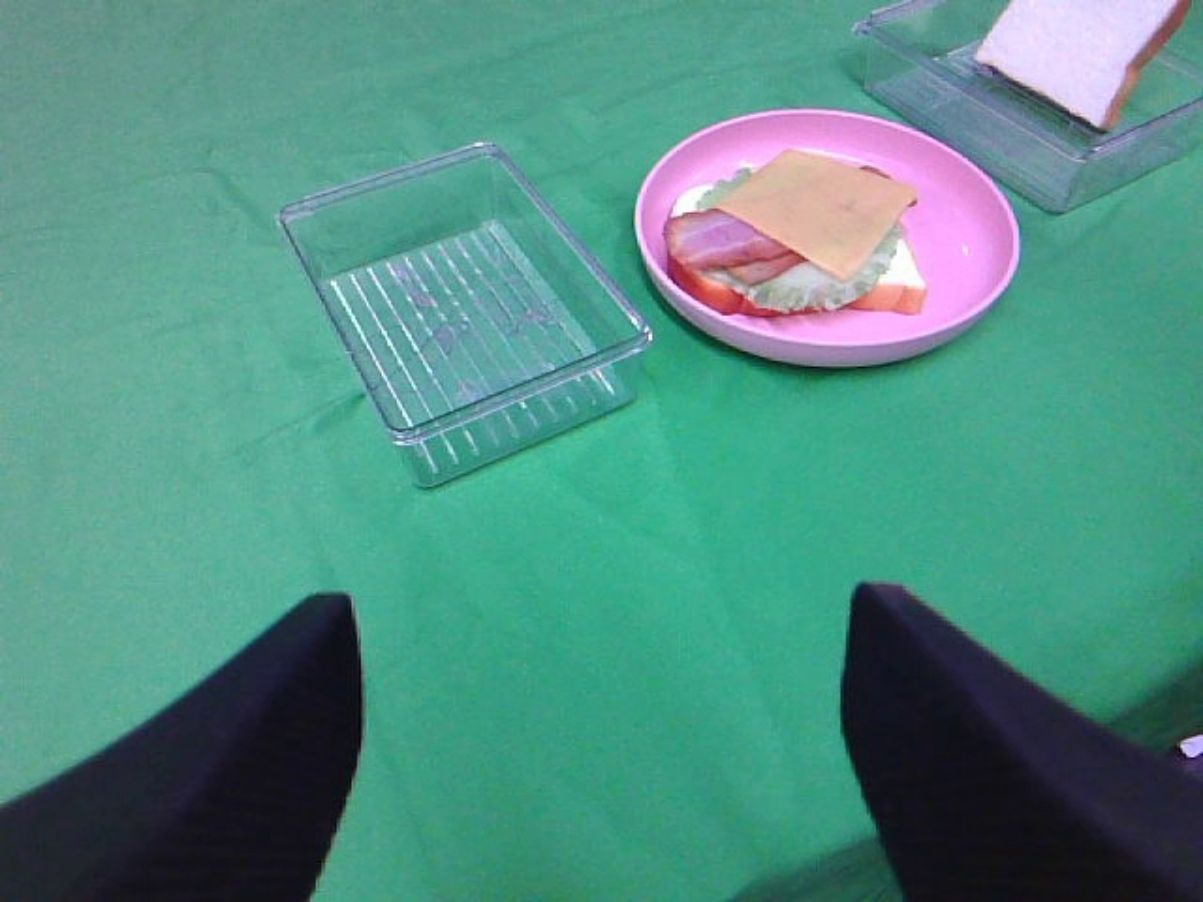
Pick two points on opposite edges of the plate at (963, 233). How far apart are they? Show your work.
Real size ≈ 20.7 cm
Opposite edges: (638, 237), (1017, 237)
Apparent size = 1017 − 638 = 379 px
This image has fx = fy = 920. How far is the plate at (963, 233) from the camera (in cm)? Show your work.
Distance = focal length × real size ÷ apparent size = 920 × 20.7 ÷ 379 = 50.2 cm
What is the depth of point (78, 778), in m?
0.08
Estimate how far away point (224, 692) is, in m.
0.09
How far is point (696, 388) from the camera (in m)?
0.48
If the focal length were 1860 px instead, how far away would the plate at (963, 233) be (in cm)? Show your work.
Distance = focal length × real size ÷ apparent size = 1860 × 20.7 ÷ 379 = 101.6 cm
